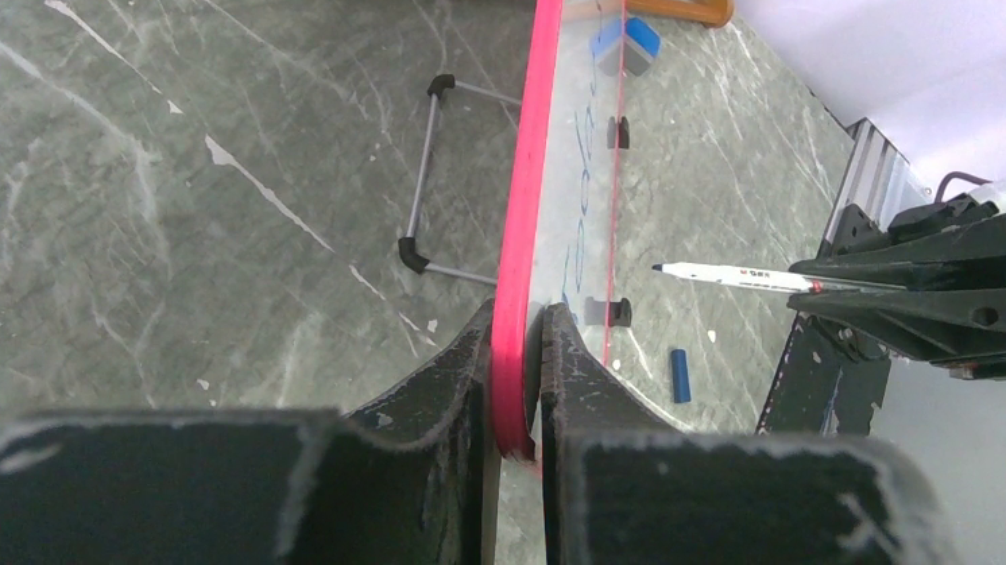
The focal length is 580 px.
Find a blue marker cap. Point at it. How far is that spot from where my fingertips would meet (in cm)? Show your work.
Where the fingertips would meet: pixel (526, 313), depth ~ 14.9 cm
Blue marker cap: pixel (680, 379), depth ~ 44.6 cm
Forward = object depth - fingertip depth = 44.6 - 14.9 = 29.7 cm
Right of the fingertips ~ 10.6 cm
Down from the fingertips ~ 8.5 cm
Straight-line distance = sqrt(forward**2 + right**2 + down**2) = sqrt(29.7**2 + 10.6**2 + 8.5**2) = 32.7 cm
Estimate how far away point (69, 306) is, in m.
0.277
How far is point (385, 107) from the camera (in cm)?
41.1
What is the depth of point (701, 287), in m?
0.504
